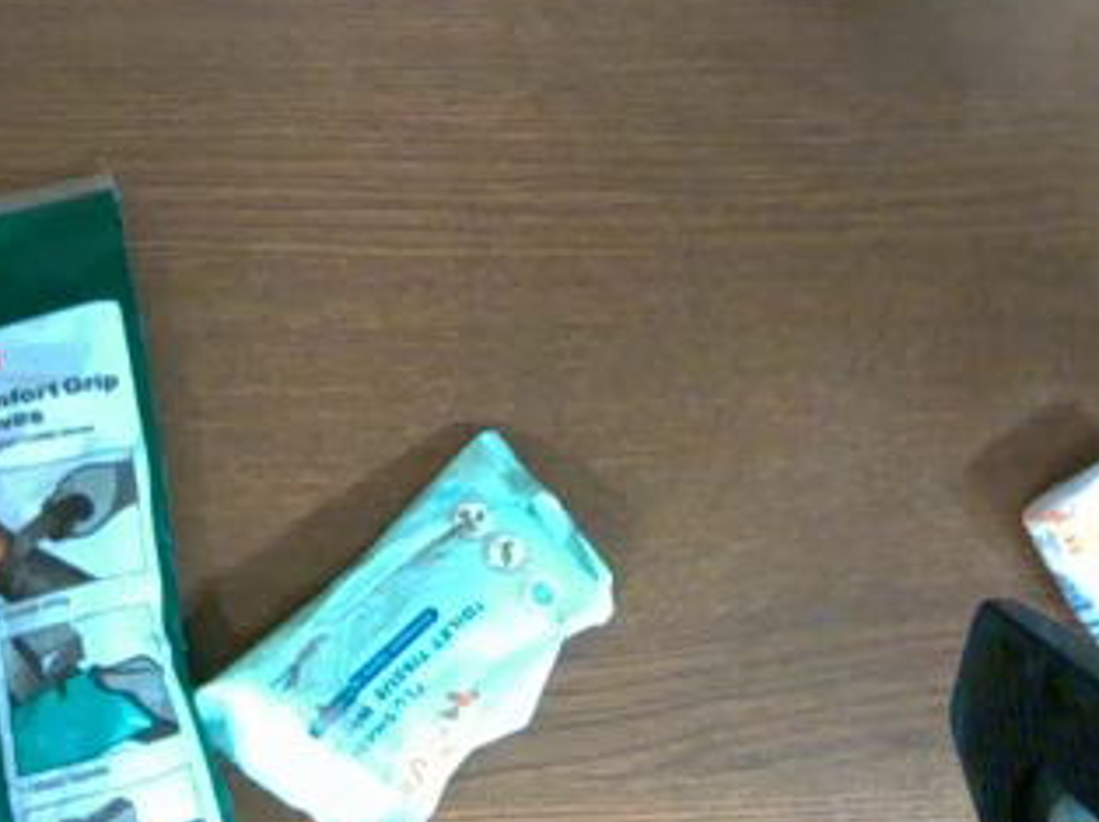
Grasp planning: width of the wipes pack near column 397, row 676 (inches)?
In reality, the wipes pack near column 397, row 676 is 2.4 in wide.
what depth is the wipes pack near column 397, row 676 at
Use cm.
The wipes pack near column 397, row 676 has a depth from the camera of 31.9 cm.
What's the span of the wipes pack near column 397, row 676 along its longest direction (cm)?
The estimated length of the wipes pack near column 397, row 676 is 11.5 cm.
